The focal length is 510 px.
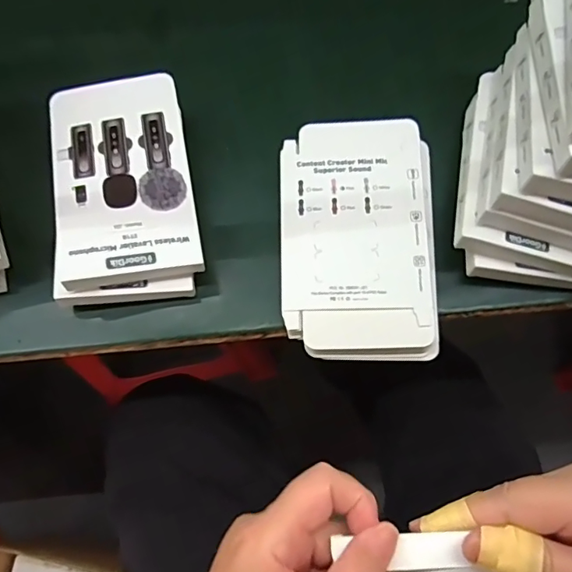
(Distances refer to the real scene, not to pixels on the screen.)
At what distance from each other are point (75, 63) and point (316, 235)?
0.29 metres

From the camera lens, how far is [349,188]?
1.387 ft

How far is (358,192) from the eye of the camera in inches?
16.58

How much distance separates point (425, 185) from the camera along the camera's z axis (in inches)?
16.83

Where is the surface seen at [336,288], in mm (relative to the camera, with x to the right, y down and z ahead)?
(41, 4, 393)

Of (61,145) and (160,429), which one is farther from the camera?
(160,429)

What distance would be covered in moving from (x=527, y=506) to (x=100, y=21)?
1.774ft

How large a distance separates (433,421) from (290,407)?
21.0cm

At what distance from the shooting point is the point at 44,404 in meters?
1.05

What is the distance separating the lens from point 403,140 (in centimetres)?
43.4

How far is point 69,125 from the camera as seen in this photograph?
434 millimetres

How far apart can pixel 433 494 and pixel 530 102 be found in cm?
40.7

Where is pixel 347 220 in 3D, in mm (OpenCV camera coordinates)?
(52, -49, 413)

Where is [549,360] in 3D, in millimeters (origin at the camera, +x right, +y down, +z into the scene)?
(591, 169, 1078)

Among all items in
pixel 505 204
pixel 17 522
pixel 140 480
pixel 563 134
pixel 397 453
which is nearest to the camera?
pixel 563 134

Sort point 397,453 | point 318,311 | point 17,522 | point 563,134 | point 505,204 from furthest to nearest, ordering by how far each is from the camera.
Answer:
point 17,522 → point 397,453 → point 318,311 → point 505,204 → point 563,134

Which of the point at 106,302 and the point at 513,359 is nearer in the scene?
the point at 106,302

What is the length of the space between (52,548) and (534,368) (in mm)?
1127

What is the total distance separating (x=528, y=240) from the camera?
37.3cm

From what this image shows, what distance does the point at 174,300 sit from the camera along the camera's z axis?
416mm

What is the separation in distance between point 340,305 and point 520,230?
0.472 ft

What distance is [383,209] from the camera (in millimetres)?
416

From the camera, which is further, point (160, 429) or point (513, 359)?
point (513, 359)
